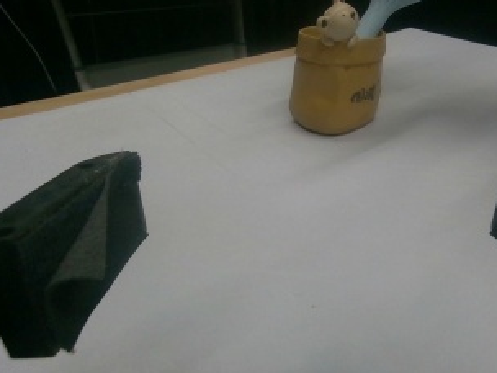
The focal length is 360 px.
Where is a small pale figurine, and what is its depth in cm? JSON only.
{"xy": [337, 23], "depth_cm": 25.2}
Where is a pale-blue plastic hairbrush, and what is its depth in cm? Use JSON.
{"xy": [371, 18], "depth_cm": 29.9}
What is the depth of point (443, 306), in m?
0.166
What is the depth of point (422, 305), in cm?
16.6
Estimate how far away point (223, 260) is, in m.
0.188
